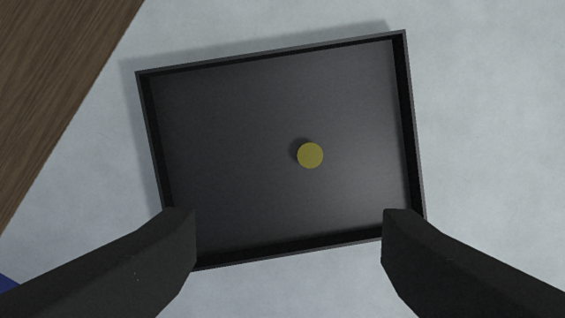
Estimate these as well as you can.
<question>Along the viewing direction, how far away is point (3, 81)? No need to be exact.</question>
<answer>Point (3, 81) sits 122 cm from the camera.</answer>
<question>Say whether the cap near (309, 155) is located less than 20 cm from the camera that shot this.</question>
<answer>No.</answer>
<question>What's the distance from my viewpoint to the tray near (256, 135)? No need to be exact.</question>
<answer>From the lens, the tray near (256, 135) is about 46 cm away.</answer>
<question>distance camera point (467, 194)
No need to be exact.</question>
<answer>From the look of it, point (467, 194) is 48 cm from the camera.</answer>
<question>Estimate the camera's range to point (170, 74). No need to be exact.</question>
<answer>The camera sees point (170, 74) at a depth of 44 cm.</answer>
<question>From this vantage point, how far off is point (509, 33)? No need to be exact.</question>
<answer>The distance from the camera to point (509, 33) is 46 cm.</answer>
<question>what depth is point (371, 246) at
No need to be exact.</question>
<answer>The picture puts point (371, 246) at a depth of 48 cm.</answer>
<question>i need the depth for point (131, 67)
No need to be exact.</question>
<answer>Measured from the camera, point (131, 67) is 44 cm away.</answer>
